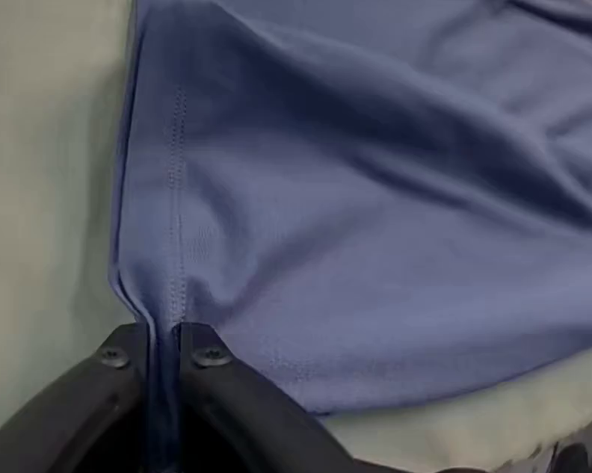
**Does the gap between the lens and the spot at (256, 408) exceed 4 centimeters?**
yes

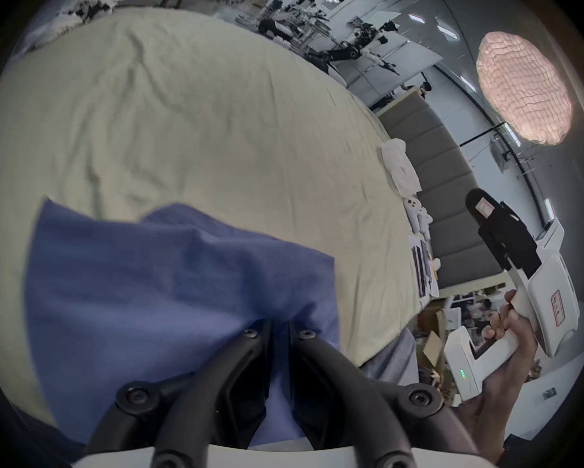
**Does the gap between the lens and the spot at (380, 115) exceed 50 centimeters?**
yes

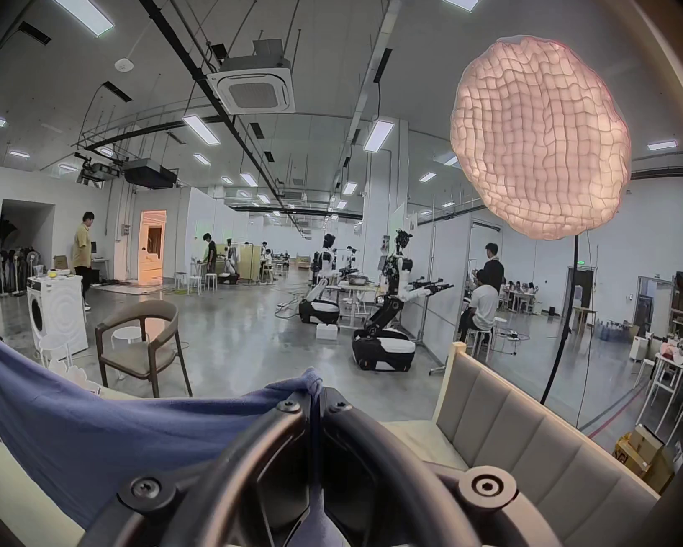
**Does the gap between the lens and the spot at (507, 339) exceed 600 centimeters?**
no

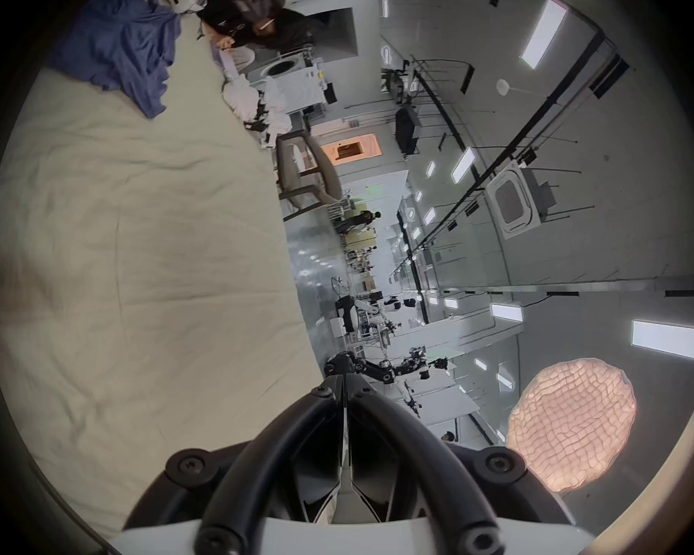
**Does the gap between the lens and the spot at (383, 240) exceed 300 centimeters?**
yes

